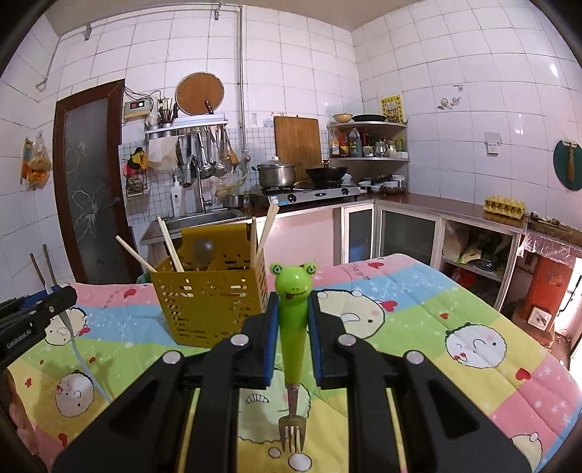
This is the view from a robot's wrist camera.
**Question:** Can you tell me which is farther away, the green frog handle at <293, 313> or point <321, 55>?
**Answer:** Looks like point <321, 55>.

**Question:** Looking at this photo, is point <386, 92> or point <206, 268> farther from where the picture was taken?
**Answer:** Farther: point <386, 92>

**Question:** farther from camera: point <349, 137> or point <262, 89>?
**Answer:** Point <349, 137> sits farther back.

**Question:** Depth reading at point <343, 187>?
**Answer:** Its depth is about 155 centimetres.

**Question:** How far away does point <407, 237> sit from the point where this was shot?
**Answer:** The depth is 141 centimetres.

